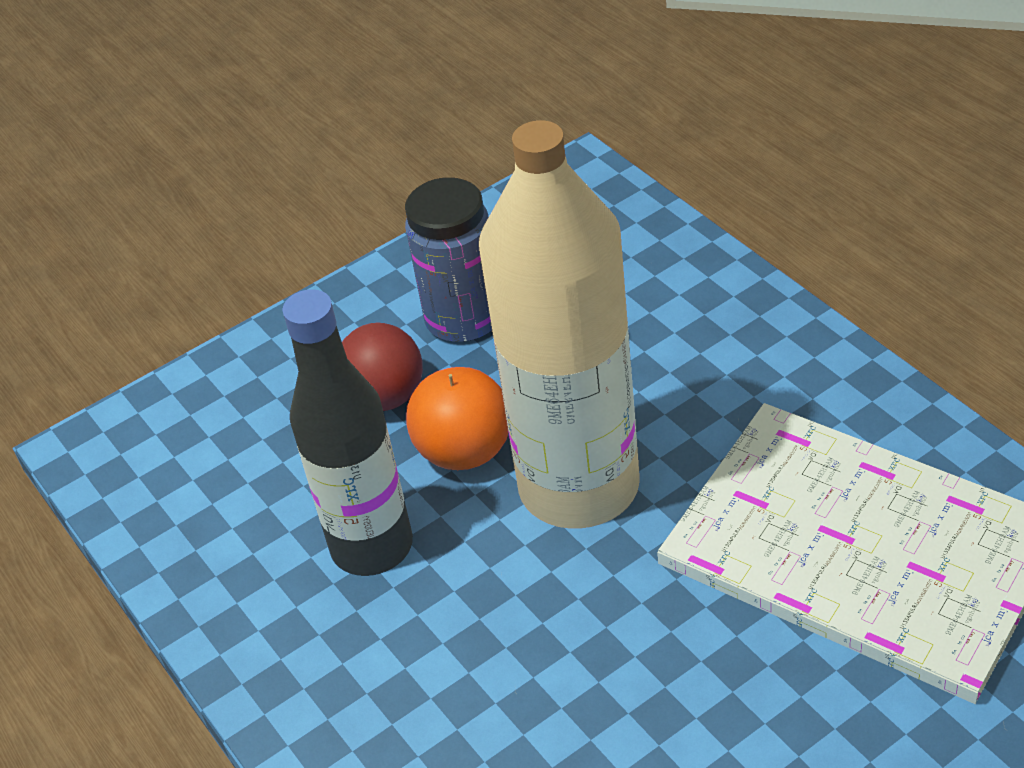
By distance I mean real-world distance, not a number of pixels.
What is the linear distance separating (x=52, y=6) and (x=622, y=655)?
221.7 centimetres

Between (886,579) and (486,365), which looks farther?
(486,365)

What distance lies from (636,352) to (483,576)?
23.6cm

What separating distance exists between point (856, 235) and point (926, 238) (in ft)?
0.311

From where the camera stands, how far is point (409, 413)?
116.7 centimetres

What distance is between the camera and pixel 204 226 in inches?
95.82

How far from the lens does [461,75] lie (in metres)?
2.630

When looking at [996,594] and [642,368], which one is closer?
[996,594]

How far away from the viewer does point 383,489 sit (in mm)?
1083

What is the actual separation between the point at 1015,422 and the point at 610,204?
2.770 feet

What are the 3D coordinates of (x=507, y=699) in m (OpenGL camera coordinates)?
(-0.003, -0.204, -1.052)

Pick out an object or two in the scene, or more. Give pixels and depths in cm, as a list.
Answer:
- book (860, 549): 108.8 cm
- bottle (344, 445): 103.7 cm

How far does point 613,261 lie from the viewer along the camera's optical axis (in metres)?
0.992

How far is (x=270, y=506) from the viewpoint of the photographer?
3.897ft

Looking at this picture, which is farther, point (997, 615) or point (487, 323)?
point (487, 323)

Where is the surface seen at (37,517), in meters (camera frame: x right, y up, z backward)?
(-0.602, -0.169, -2.066)

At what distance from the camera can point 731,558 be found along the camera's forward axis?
43.08 inches

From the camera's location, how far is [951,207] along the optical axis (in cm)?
228.7
